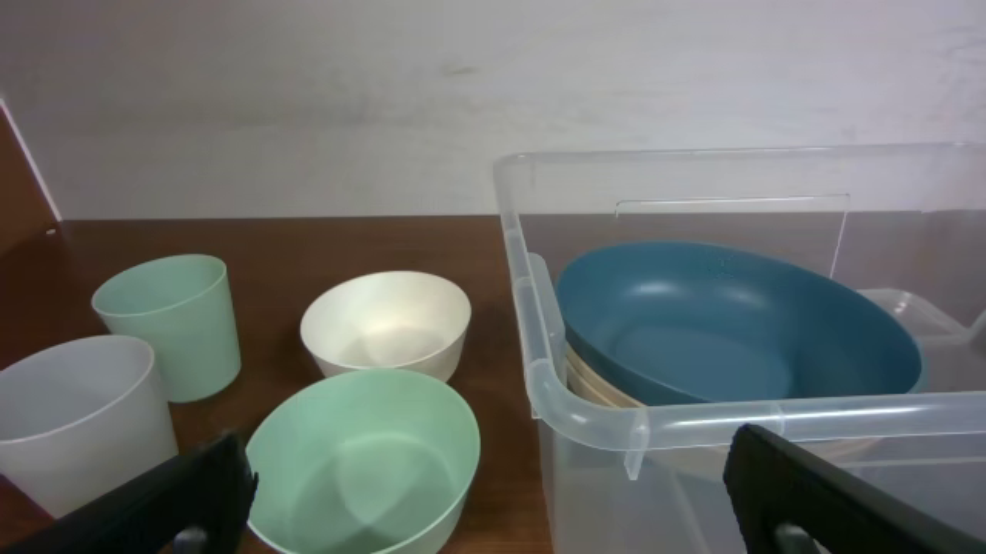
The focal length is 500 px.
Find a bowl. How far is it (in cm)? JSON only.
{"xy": [389, 322], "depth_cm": 40.3}
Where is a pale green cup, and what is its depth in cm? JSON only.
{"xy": [193, 331], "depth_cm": 31.7}
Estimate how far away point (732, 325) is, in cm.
36.7
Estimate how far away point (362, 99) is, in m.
0.568
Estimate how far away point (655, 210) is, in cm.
40.2
